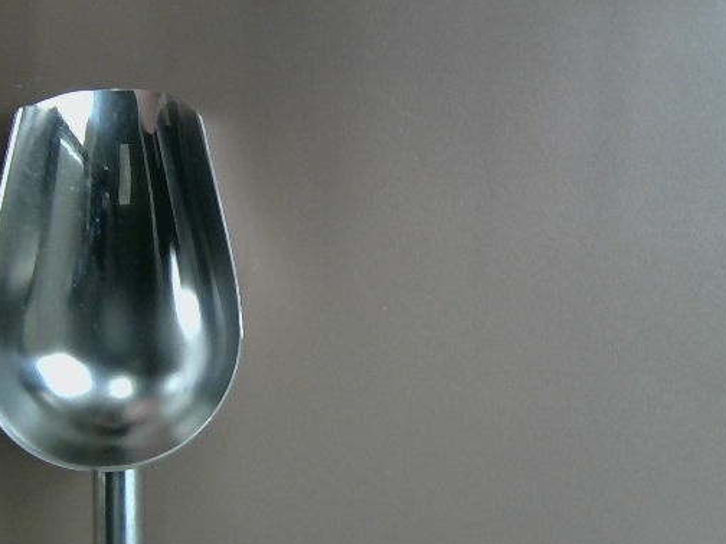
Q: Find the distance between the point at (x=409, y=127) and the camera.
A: 28.9 cm
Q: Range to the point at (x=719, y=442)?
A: 32.1 cm
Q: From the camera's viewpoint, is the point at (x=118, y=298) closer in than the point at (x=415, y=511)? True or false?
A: true
